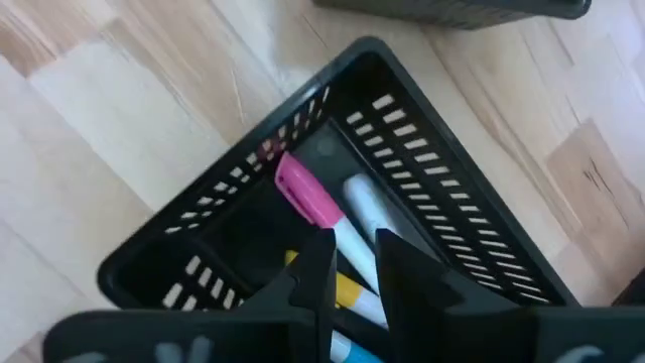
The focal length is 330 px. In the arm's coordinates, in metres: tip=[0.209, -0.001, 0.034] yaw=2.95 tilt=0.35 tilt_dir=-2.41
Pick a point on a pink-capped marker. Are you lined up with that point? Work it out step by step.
Pink-capped marker: pixel (323, 218)
Where the gripper would land: (330, 218)
Offset right in the picture ≈ -0.004 m
Offset up in the picture ≈ -0.001 m
Picture right, in the arm's axes = (cos(yaw), sin(yaw)) = (cos(2.95), sin(2.95)) = (-0.982, 0.190)
Picture up, in the arm's axes = (-sin(yaw), cos(yaw)) = (-0.190, -0.982)
Move = offset right × picture right + offset up × picture up = -0.004 × (-0.982, 0.190) + (-0.001) × (-0.190, -0.982) = (0.004, 0.000) m
Target = tip + move = (0.209, -0.001) + (0.004, 0.000) = (0.213, -0.001) m
Length of the move = √(0.004² + 0.000²) = 0.004 m
Lined up (within 0.02 m)? 0.004 < 0.02, so yes
